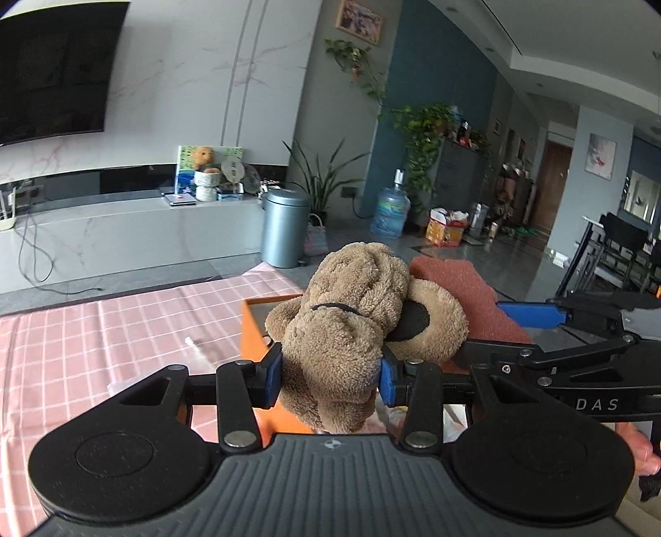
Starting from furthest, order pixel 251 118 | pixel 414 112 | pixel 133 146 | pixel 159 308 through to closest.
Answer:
pixel 414 112 → pixel 251 118 → pixel 133 146 → pixel 159 308

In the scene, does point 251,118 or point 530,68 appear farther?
point 530,68

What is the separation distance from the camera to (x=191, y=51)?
1.194m

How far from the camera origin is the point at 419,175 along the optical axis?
8.195ft

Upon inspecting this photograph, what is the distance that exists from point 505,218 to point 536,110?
214.5 cm

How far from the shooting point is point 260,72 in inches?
59.38

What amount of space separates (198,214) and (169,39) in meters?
1.017

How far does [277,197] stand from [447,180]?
176.1 cm

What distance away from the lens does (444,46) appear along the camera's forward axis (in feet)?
7.533

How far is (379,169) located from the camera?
2.431 m

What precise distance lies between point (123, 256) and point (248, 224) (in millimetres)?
713

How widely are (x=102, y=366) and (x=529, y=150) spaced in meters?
6.054

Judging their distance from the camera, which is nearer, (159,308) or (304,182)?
(159,308)

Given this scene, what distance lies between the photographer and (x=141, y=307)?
1.483 feet

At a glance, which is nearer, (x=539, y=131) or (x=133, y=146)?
(x=133, y=146)

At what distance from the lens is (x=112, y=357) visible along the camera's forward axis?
334mm

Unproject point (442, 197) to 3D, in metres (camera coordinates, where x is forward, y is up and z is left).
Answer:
(2.629, 0.730, -0.984)

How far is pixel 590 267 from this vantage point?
2.039 m

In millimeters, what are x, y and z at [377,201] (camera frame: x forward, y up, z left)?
(2568, 649, -368)

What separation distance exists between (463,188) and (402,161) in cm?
76.6

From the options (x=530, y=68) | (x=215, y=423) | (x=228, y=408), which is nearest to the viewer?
(x=228, y=408)

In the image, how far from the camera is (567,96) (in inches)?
110.79

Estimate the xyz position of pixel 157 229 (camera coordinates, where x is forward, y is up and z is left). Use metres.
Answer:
(1.325, 0.237, 0.874)
